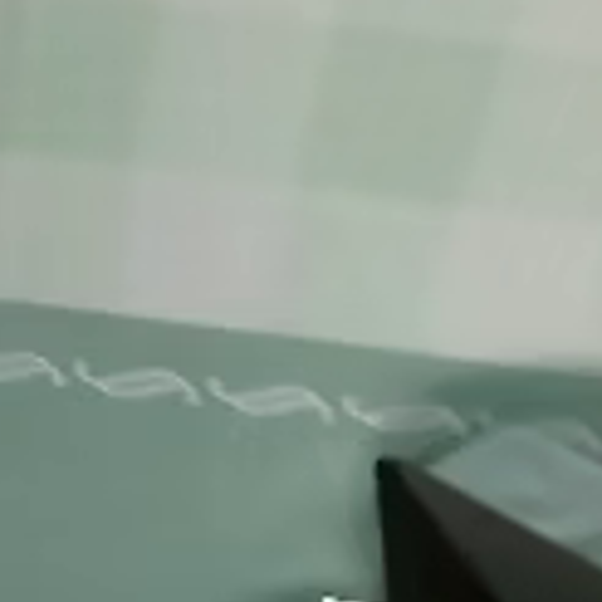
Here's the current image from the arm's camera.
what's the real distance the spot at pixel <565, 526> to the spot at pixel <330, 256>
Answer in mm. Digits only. 102
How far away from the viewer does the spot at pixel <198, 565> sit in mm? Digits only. 338
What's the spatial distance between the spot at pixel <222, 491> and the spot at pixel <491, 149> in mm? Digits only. 124
